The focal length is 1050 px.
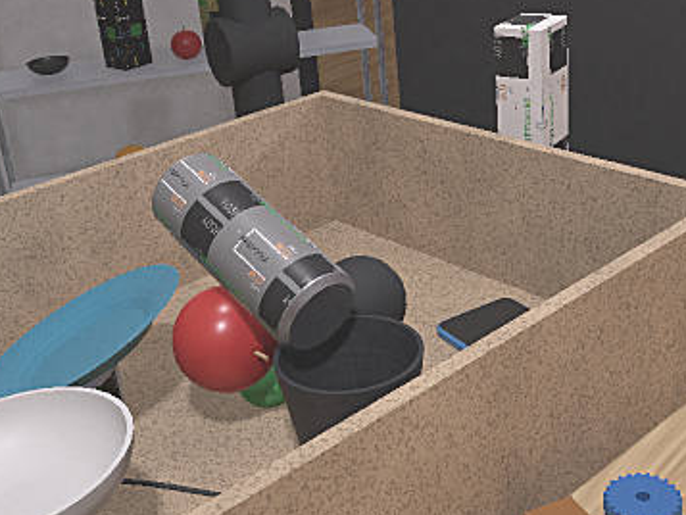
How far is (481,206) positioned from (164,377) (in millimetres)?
264

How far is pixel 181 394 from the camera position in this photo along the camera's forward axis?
0.707m

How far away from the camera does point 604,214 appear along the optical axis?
0.702 m

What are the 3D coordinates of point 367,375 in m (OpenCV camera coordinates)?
(0.015, 0.070, 0.622)

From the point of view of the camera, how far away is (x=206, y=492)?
0.606 meters

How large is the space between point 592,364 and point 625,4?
57.0 cm

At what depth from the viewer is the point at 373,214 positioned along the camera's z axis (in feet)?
2.948

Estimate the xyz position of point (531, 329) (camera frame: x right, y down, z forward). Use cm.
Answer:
(9.2, 3.5, 51.2)

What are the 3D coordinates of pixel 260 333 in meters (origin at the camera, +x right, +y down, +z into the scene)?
(-0.048, 0.044, 0.619)

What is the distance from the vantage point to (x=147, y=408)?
0.697 metres

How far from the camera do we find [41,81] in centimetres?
218.6

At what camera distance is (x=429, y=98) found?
48.84 inches

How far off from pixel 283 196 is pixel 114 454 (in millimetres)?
396

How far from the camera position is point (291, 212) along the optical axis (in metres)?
0.908

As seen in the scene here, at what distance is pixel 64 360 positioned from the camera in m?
0.667
